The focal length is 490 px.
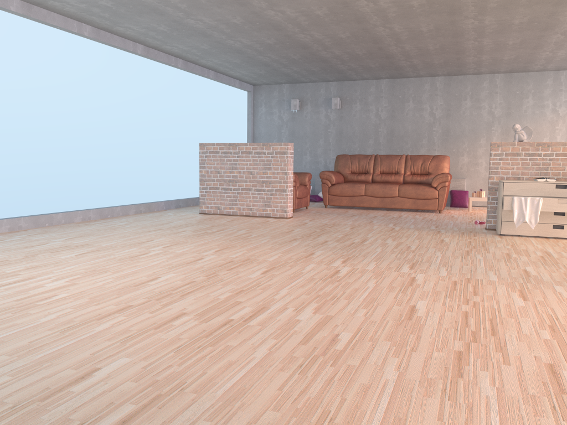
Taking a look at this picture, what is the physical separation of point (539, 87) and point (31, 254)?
28.2 feet

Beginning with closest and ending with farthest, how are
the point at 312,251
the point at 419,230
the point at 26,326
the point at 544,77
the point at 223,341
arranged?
1. the point at 223,341
2. the point at 26,326
3. the point at 312,251
4. the point at 419,230
5. the point at 544,77

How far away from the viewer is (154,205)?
7641mm

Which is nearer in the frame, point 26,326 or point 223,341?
point 223,341

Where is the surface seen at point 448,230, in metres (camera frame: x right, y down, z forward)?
(1.96, 0.21, 5.86)

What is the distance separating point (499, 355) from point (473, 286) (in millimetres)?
1199

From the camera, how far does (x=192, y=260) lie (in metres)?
3.83

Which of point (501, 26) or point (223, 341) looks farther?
point (501, 26)

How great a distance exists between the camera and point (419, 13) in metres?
5.53

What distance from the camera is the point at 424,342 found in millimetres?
2123

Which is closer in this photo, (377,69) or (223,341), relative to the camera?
(223,341)

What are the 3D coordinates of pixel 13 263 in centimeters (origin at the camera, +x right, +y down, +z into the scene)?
(-200, 38, 364)

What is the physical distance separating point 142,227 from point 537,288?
419 centimetres

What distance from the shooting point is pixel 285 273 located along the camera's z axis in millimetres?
3428

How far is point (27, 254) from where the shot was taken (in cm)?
399

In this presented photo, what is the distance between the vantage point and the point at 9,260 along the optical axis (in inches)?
147

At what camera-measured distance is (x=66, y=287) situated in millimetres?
2973

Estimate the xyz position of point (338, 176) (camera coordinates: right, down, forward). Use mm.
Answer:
(975, -638, 8775)

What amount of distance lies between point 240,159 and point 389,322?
496cm

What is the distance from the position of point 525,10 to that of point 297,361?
16.9 feet

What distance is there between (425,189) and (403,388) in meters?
6.64

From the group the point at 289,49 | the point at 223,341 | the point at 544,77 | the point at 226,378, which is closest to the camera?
the point at 226,378

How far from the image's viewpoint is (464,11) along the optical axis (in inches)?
214
